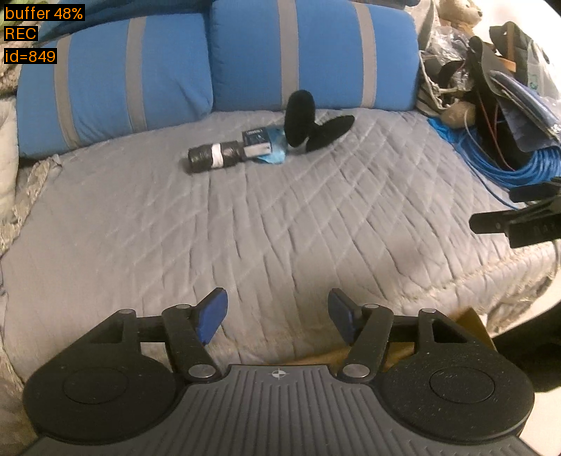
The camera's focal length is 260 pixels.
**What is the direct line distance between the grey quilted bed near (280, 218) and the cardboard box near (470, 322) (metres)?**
0.294 m.

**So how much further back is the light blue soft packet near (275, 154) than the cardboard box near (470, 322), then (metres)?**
0.225 m.

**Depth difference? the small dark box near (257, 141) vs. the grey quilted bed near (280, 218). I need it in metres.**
0.081 m.

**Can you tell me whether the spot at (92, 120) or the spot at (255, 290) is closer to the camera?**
The spot at (255, 290).

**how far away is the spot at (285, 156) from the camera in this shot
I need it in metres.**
0.481 m.

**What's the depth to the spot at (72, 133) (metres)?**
0.477 m.

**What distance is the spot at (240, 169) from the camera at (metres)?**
0.449 m.

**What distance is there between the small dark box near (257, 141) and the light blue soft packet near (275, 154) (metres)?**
0.041 m.

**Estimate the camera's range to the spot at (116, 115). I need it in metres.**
0.504 m.

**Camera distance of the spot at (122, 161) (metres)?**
0.483 m.

